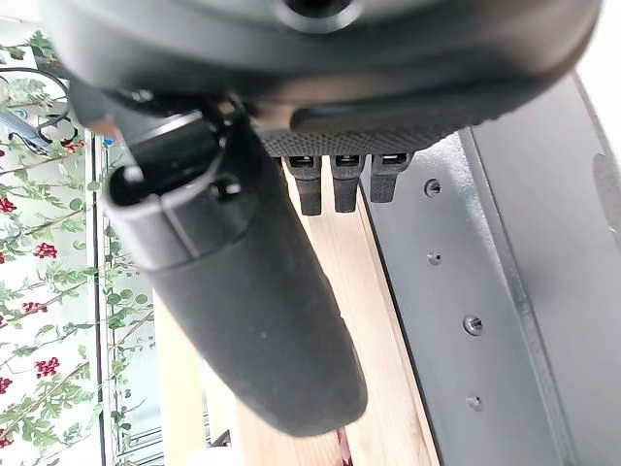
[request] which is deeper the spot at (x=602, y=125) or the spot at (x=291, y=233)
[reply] the spot at (x=602, y=125)
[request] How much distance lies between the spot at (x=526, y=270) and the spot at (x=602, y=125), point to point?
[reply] about 7.7 centimetres
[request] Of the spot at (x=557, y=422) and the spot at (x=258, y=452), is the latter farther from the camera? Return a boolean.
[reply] true
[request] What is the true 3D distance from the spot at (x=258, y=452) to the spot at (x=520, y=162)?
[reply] about 22.4 centimetres
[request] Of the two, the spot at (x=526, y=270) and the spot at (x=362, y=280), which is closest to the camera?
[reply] the spot at (x=526, y=270)
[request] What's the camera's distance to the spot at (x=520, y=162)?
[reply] about 15.2 centimetres
